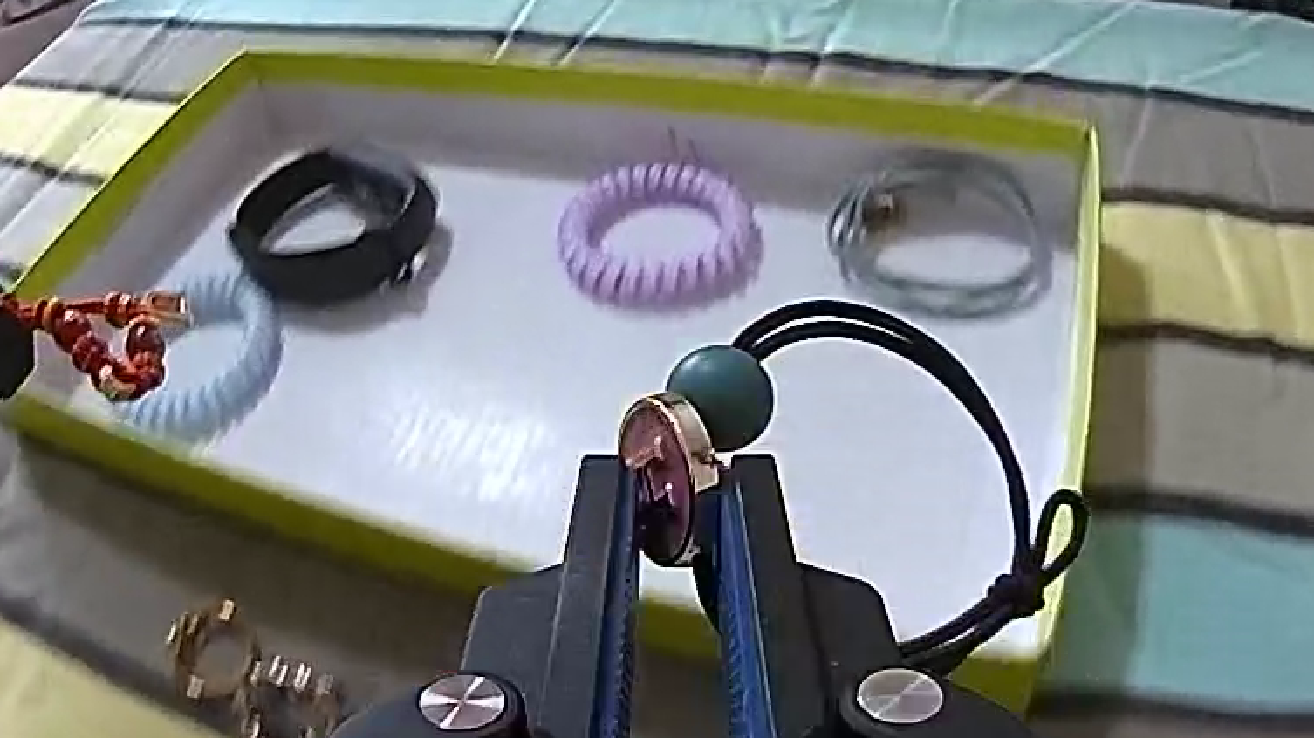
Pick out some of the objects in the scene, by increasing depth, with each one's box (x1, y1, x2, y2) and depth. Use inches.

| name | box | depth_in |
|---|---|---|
| green and white tray | [12, 51, 1099, 633] | 10.2 |
| light blue coil bracelet | [120, 263, 283, 443] | 10.5 |
| purple coil hair tie | [558, 159, 763, 307] | 11.1 |
| black wristband | [229, 148, 438, 307] | 12.1 |

